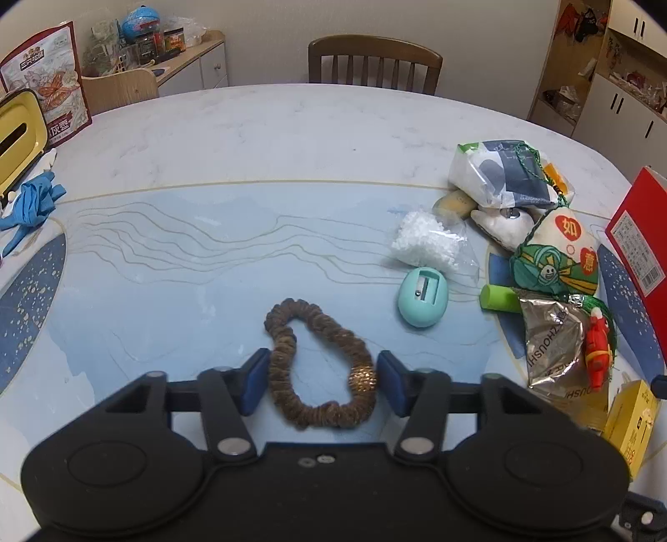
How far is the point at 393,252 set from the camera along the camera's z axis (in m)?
0.202

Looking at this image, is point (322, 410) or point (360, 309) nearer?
point (322, 410)

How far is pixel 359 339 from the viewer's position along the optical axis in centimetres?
17.9

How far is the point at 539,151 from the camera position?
21.9 cm

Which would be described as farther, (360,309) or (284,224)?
(284,224)

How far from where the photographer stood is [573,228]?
160 millimetres

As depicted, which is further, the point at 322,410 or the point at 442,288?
the point at 442,288

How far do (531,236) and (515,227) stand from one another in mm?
41

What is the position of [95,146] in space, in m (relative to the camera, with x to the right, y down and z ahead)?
(-0.348, -0.206, 0.336)

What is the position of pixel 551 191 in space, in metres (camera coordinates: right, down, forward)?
(0.203, -0.084, 0.218)

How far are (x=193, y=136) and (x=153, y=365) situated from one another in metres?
0.295

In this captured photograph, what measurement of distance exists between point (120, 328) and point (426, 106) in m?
0.498

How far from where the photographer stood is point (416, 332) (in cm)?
18.3

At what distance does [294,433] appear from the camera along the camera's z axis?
14.4 cm

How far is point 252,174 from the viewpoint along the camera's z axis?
0.901 ft

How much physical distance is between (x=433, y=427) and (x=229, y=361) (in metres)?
0.129

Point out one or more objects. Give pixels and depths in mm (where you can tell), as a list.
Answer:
- teal egg-shaped sharpener (422, 297): 176 mm
- brown scrunchie (321, 367): 167 mm
- yellow tissue box (17, 138)

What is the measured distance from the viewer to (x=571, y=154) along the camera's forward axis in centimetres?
40.4
